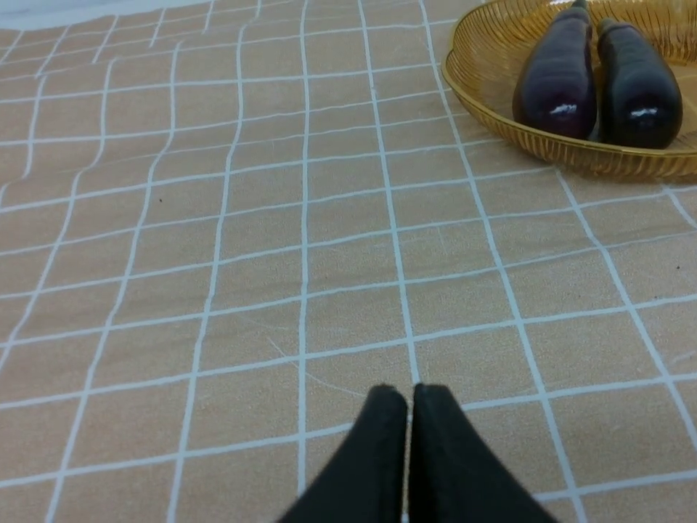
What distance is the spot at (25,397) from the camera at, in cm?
About 30.3cm.
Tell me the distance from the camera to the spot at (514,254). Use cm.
About 32.3cm.
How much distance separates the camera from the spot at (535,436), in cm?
About 24.7cm.
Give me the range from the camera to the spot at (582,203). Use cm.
About 34.6cm.
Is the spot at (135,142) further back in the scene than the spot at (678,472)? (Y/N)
Y.
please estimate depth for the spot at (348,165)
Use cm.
About 40.7cm.
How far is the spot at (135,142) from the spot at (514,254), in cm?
About 28.2cm.
